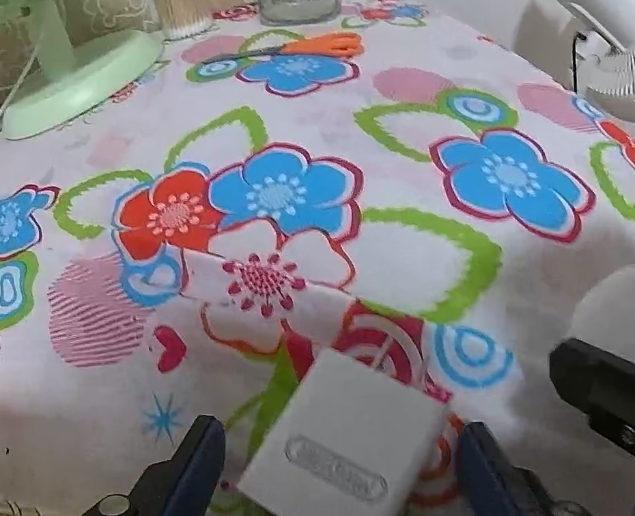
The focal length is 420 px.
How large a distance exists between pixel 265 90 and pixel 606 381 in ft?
0.815

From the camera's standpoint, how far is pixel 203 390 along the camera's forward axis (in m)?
0.131

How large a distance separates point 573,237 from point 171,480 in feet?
0.579

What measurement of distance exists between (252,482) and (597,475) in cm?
10.6

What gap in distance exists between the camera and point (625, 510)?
0.088m

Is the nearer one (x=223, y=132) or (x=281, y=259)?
(x=281, y=259)

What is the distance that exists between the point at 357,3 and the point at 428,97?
231mm

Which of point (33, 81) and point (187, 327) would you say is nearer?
point (187, 327)

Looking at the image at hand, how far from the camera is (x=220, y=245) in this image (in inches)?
6.81

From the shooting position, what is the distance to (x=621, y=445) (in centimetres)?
6.8

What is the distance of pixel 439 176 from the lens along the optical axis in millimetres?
189

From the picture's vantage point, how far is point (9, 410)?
131 millimetres

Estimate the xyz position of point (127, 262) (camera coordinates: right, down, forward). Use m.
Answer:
(-0.084, 0.000, 0.172)

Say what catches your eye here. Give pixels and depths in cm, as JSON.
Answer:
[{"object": "white charger block", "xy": [345, 466], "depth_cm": 9.0}, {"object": "flowered tablecloth", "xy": [263, 125], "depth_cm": 23.1}]

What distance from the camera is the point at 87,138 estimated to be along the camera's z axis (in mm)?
257

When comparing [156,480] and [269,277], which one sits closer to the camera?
[156,480]

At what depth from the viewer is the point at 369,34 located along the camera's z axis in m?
0.317

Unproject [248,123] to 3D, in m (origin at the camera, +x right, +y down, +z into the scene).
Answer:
(-0.040, -0.078, 0.233)
